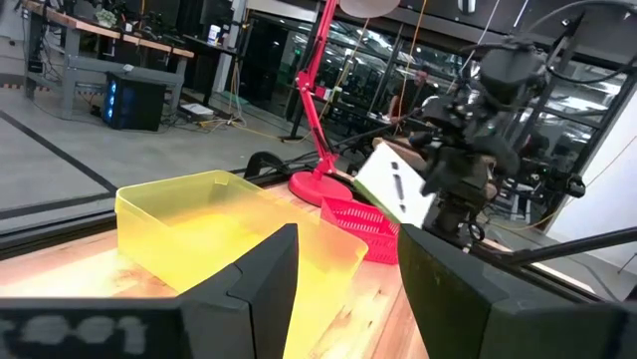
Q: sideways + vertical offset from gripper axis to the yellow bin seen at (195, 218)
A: You'd move 18.6 cm left and 14.4 cm down.
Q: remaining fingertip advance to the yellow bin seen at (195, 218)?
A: Roughly 30.8 cm ahead of the tips.
